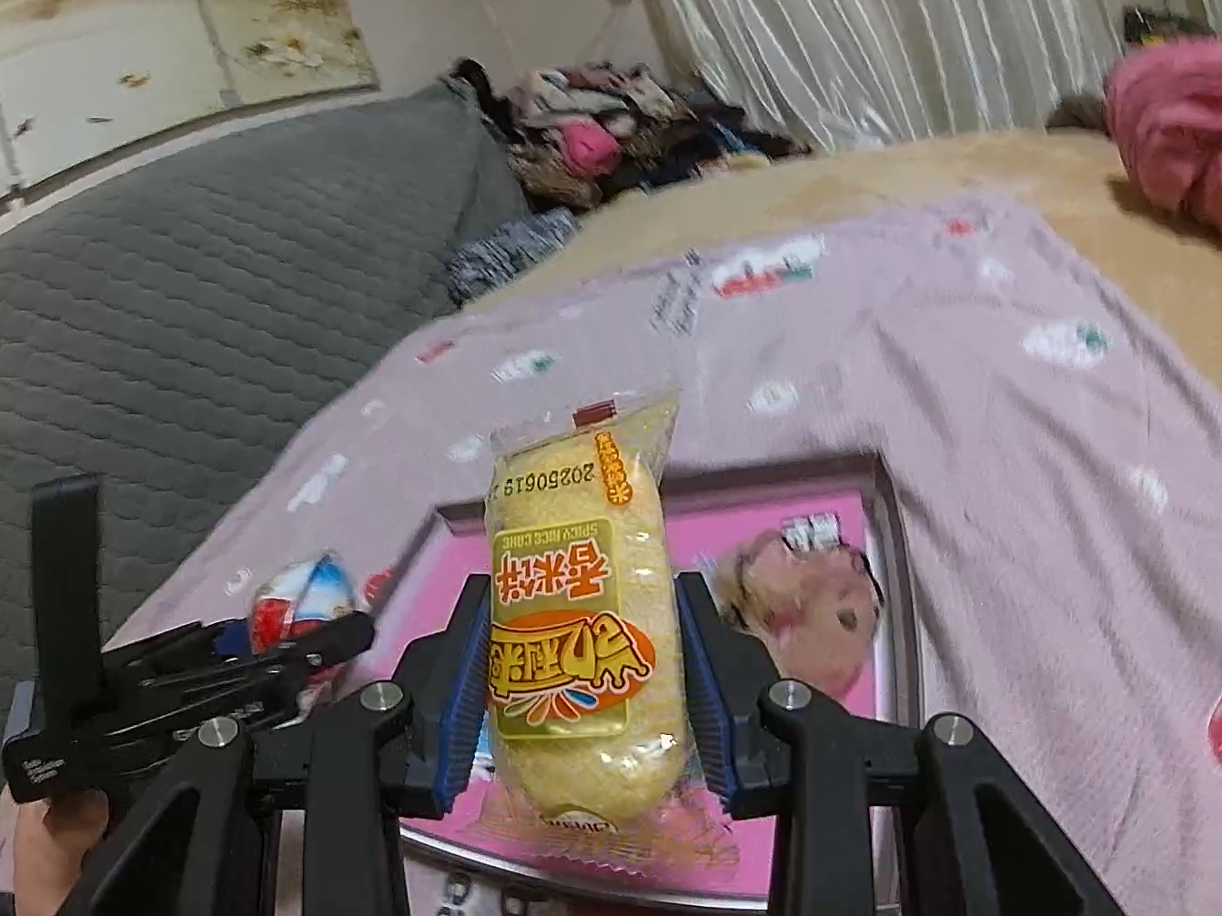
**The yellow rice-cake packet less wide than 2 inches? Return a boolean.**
True

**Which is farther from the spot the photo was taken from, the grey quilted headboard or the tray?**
The grey quilted headboard.

